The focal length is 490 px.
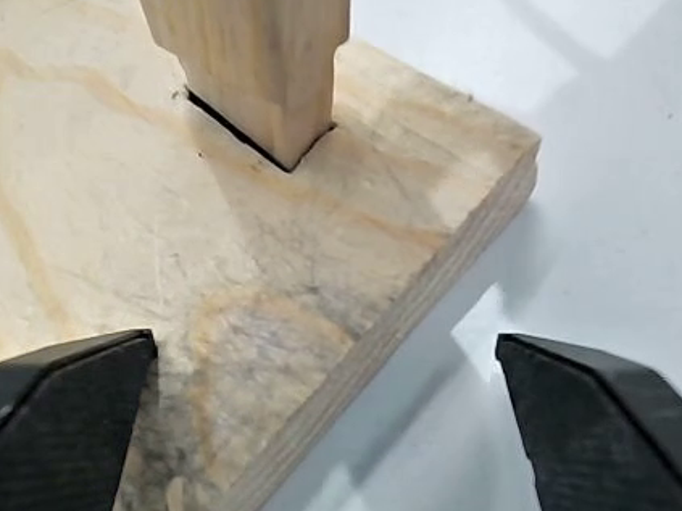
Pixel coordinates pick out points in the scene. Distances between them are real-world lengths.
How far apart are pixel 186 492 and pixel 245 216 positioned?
0.184 feet

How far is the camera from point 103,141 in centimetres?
12.2

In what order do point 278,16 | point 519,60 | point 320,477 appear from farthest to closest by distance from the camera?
point 519,60 → point 320,477 → point 278,16

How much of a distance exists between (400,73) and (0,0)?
0.409ft

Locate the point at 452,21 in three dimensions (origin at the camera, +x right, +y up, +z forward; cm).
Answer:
(3.2, 6.8, 15.4)

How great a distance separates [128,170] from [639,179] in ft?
0.400

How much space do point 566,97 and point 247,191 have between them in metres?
0.089

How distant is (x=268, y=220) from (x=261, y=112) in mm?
21

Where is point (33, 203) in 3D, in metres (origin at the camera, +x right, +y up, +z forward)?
(-0.075, 0.012, 0.119)

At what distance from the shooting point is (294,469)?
106 mm

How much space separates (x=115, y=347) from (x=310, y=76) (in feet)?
0.195

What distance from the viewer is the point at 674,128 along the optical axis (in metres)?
0.128

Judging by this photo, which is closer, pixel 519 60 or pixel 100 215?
pixel 100 215

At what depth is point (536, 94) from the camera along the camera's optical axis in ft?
0.456

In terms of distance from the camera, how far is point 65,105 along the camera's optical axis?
12.9 cm

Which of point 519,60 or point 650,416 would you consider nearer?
point 650,416

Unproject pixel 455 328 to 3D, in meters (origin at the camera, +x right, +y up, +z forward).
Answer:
(0.027, -0.017, 0.116)

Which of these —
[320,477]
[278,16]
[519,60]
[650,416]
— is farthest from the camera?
[519,60]

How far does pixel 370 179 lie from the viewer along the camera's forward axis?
0.102 m

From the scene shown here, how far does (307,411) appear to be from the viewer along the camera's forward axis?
91mm

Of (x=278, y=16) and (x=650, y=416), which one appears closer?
(x=650, y=416)

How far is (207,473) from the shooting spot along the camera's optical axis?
0.084m

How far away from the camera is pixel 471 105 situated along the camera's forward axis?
0.368 ft
